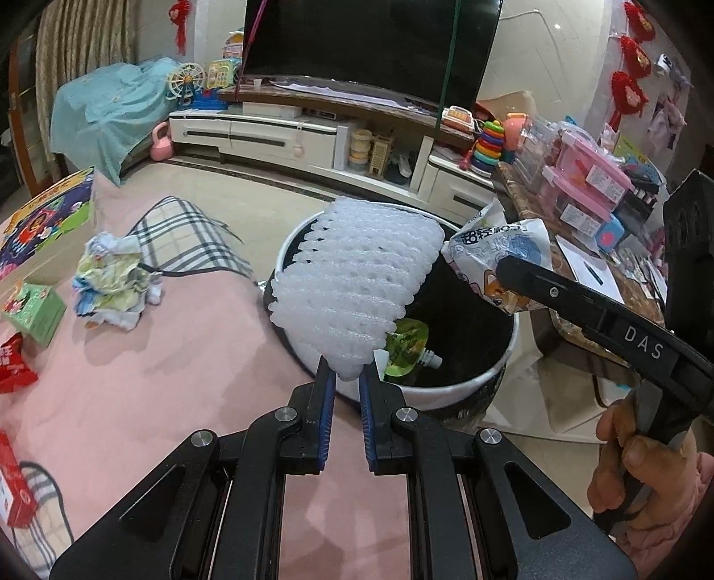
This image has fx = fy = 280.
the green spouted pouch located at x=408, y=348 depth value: 12 inches
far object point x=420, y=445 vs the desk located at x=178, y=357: the desk located at x=178, y=357
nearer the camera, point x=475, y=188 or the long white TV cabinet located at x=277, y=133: point x=475, y=188
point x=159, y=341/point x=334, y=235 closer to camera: point x=334, y=235
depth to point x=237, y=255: 10 inches
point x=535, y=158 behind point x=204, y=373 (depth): 15 inches
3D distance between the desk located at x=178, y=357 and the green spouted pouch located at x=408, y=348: 9 inches
